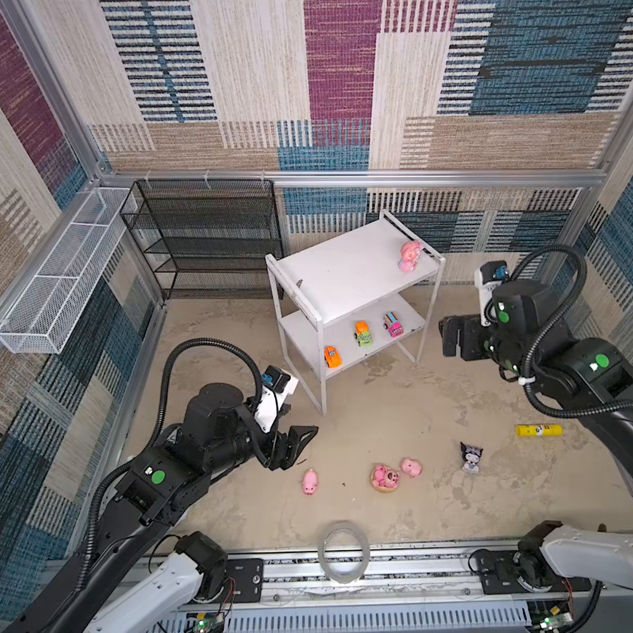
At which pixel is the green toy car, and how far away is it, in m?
(362, 334), 0.882 m
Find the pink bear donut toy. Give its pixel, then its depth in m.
(384, 479), 0.837 m
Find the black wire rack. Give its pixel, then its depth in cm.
(200, 238), 112.0 cm
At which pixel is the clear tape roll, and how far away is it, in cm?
(358, 533), 77.5 cm
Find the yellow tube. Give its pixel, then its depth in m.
(523, 431), 0.914 m
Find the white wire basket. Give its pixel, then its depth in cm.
(42, 317), 72.0 cm
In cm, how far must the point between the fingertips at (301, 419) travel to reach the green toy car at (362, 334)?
26.6
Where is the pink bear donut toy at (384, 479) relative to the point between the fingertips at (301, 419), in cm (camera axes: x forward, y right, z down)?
14.7, 16.1, 16.0
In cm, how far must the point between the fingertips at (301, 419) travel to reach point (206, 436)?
22.2
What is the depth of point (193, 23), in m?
0.728
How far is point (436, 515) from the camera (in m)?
0.831
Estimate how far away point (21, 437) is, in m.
0.728
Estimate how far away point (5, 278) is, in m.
0.694
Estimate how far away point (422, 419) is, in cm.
96.3
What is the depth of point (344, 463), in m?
0.892
